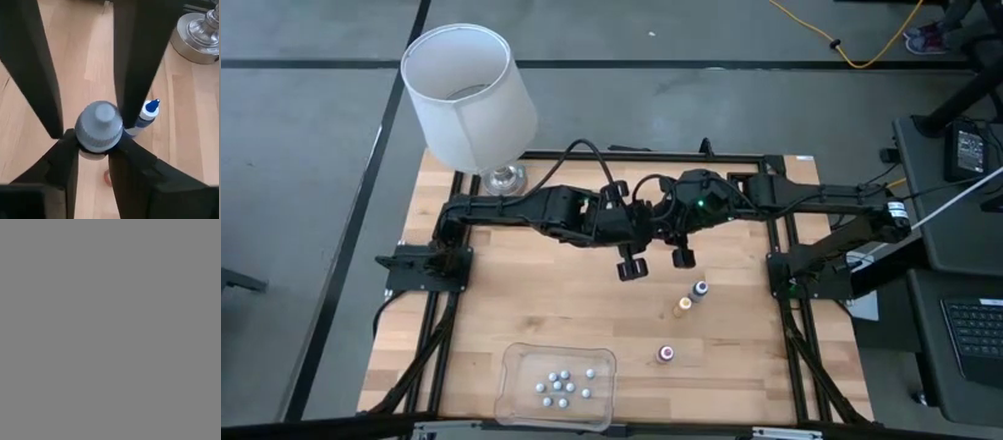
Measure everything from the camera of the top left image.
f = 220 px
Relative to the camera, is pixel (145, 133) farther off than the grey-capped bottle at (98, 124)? yes
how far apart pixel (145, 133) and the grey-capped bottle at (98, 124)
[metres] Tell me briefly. The direct distance between pixel (145, 133) and the grey-capped bottle at (98, 124) works out to 0.360 m.
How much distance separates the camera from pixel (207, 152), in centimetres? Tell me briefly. The estimated depth of pixel (207, 152) from the camera is 44.6 cm.
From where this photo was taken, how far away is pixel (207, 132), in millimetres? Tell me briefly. Pixel (207, 132) lies at roughly 466 mm from the camera.
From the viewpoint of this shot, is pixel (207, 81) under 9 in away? no
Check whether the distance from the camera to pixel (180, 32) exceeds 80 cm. no
